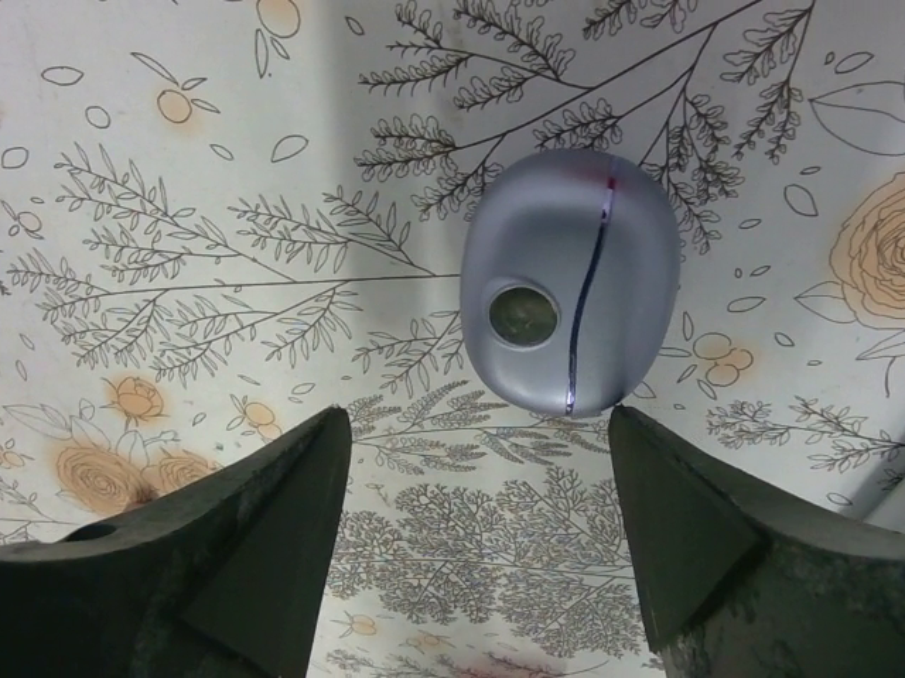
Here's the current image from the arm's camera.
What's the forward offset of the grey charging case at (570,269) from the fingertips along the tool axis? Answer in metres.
0.011
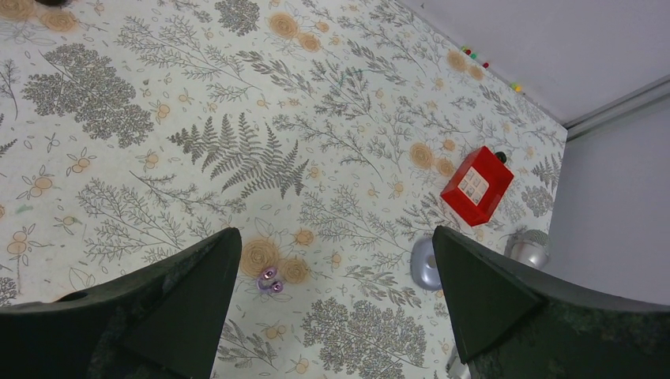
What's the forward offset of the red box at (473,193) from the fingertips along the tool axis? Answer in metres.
0.237
